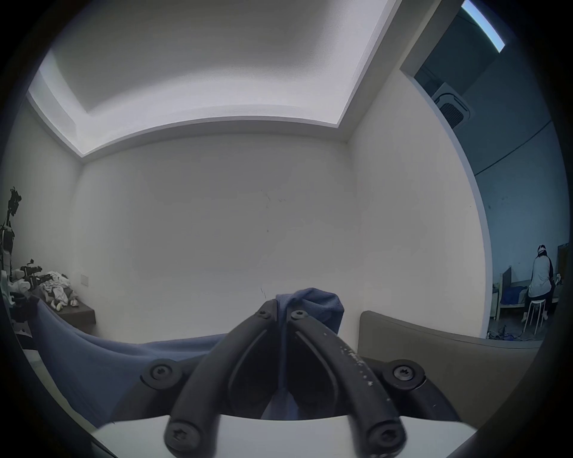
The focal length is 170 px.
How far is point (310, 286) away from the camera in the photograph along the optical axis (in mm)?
1020

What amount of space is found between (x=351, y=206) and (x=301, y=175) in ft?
1.425

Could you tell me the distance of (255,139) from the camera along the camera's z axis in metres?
1.241

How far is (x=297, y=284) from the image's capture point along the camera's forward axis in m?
1.016

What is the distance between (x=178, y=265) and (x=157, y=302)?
0.327 meters

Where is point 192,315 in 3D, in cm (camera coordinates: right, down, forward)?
(-60.3, 54.8, 88.7)

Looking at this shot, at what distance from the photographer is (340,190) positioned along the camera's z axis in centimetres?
120.6

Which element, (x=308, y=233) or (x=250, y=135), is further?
(x=250, y=135)

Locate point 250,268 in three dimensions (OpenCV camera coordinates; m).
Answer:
(-0.221, 0.242, 1.007)

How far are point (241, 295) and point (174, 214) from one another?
0.729m

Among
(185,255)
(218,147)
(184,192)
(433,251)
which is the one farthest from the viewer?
(218,147)

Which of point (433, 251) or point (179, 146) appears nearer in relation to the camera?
point (433, 251)

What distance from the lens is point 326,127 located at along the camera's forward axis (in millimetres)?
1199

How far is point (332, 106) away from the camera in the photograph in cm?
108.3

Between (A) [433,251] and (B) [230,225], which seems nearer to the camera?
(A) [433,251]

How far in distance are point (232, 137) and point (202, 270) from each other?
1.061 meters

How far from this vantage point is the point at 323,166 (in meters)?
1.241

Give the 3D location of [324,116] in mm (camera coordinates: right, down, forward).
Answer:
(312, -938, 1183)

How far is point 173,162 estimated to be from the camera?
1.120m

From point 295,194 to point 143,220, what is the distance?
46.01 inches

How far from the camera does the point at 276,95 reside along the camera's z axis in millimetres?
1015

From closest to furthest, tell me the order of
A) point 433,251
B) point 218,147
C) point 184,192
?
1. point 433,251
2. point 184,192
3. point 218,147

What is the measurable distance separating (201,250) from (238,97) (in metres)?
1.163
